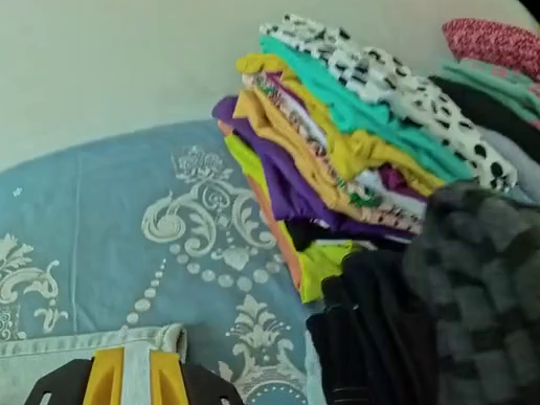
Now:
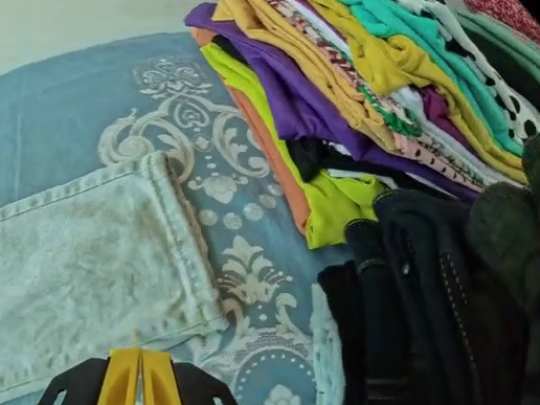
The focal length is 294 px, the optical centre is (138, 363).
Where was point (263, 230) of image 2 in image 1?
[268, 290]
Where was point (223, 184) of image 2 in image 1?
[238, 255]
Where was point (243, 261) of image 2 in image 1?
[251, 314]
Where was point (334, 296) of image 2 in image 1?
[315, 335]
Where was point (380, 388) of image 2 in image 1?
[343, 394]
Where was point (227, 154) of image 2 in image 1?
[243, 230]
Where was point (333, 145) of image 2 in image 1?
[317, 222]
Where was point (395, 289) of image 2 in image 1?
[349, 323]
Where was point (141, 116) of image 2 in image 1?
[176, 198]
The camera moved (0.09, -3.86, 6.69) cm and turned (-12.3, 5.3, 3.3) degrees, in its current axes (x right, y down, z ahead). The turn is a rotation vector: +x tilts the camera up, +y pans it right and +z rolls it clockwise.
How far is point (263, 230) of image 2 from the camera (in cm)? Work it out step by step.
Match in image 1: (268, 290)
Lens distortion: too large to triangulate
Depth by eye ≈ 25.3 cm
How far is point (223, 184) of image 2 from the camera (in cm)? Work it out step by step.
Match in image 1: (238, 255)
Lens distortion: too large to triangulate
Depth by eye ≈ 26.6 cm
